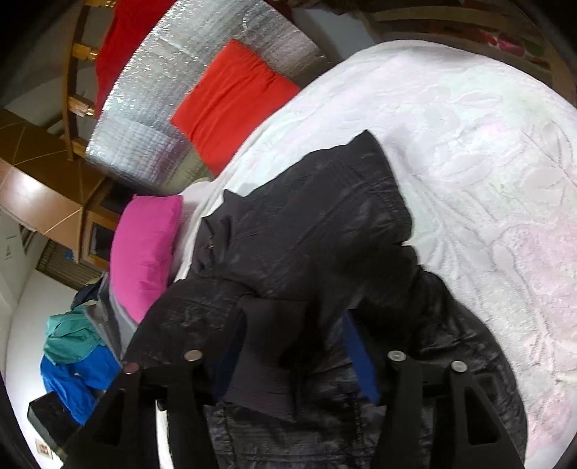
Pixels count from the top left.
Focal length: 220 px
orange-red cushion visible: Yes.
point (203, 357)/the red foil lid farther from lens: Can't see any red foil lid.
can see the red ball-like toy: No.
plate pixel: Not visible.
the bright pink pillow camera distance: 18 inches.
